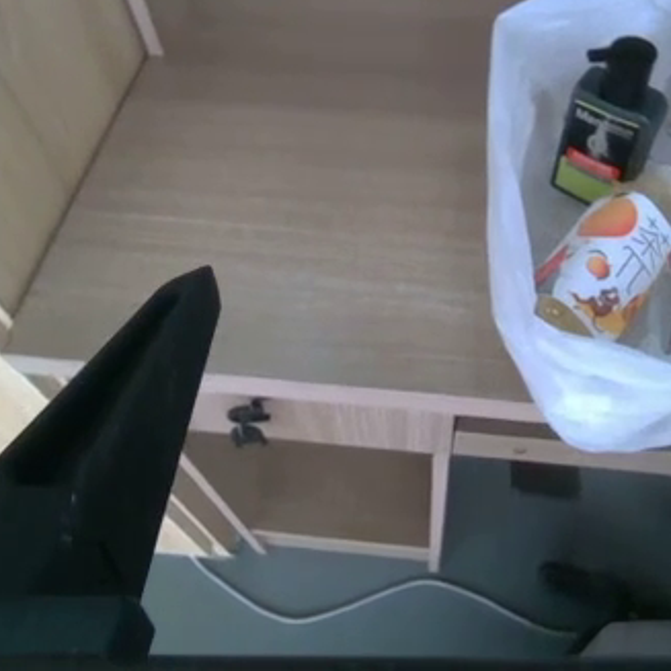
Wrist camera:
(1) how far apart the bag at <624, 397> and the bottle at <620, 107>
In cm, please. Use a full sentence.
Solution: The 3D distance between the bag at <624, 397> and the bottle at <620, 107> comes to 19.8 cm.
(2) In terms of distance to the camera, which is greater: the bag or the label at <598, 144>? Use a full sentence.
Solution: Looking at the bag and the label at <598, 144>, the one further back is the label.
(3) Does the label at <598, 144> surpass 8 cm in width? True or false?
Solution: false
(4) Before I pick it up, is the bottle at <620, 107> wider than 10 cm? True or false?
Solution: false
(5) What depth does the camera see the bottle at <620, 107> at, in cm? Use a full sentence.
Solution: From the lens, the bottle at <620, 107> is about 44.5 cm away.
